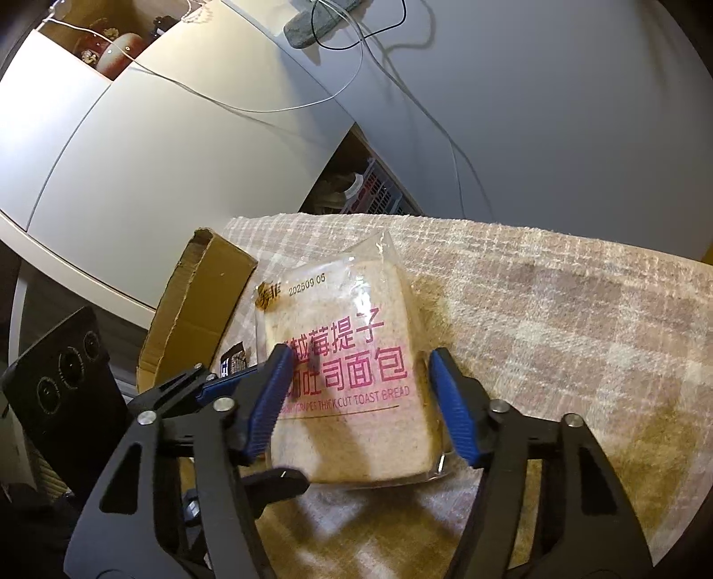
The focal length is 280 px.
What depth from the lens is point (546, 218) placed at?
23.66 inches

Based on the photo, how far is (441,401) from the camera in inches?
3.60

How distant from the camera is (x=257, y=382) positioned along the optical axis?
88 mm

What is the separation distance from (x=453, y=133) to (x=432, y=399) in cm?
60.3

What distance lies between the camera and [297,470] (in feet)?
0.289

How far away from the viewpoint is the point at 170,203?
0.410 metres

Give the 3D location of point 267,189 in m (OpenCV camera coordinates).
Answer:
(-0.190, -0.195, 0.542)

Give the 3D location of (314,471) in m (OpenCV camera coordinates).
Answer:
(-0.019, 0.086, 0.103)

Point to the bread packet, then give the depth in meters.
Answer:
(343, 378), 0.111 meters

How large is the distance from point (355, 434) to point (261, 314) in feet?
0.269

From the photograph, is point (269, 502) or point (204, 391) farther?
point (204, 391)

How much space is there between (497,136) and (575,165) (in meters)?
0.180

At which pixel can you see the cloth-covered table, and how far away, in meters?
(579, 320), 0.095 meters

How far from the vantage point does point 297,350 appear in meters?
0.126

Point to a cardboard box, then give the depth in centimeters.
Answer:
(200, 302), 26.8 centimeters

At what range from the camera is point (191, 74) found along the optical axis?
35.1 cm

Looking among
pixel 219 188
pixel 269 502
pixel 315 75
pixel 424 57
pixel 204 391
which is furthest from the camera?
pixel 315 75

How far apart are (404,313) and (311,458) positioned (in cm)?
7.9

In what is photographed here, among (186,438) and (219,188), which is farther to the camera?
(219,188)

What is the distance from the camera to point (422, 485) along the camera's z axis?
0.107 metres
